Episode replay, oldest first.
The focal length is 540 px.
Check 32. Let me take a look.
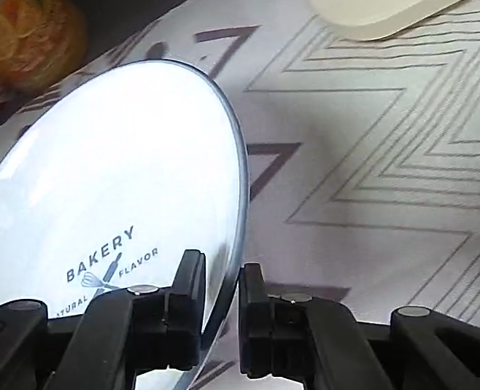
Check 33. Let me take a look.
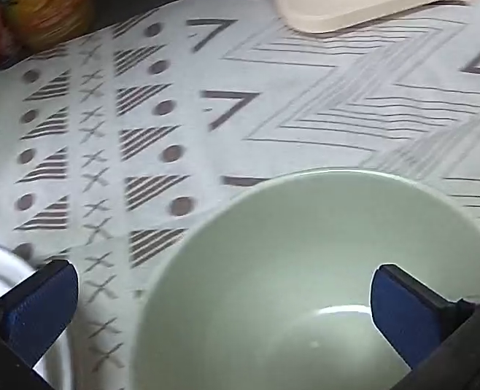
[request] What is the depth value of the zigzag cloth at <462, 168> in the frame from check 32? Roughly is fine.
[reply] That's 9 inches.
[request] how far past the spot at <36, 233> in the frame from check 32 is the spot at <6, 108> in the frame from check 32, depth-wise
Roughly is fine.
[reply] Close to 8 inches.
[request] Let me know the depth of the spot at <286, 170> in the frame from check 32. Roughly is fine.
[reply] 11 inches or so.
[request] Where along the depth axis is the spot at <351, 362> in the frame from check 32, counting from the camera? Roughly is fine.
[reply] About 3 inches.
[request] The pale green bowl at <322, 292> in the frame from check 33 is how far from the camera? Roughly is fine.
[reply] Depth: 10 inches.
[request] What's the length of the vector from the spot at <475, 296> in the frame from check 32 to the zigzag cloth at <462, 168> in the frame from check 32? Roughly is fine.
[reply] It comes to 2 inches.
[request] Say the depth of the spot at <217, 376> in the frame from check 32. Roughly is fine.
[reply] That's 10 inches.
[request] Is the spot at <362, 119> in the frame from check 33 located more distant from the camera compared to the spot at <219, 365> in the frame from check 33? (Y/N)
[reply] Y
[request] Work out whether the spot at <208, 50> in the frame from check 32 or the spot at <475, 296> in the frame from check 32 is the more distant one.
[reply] The spot at <208, 50> in the frame from check 32 is further away.
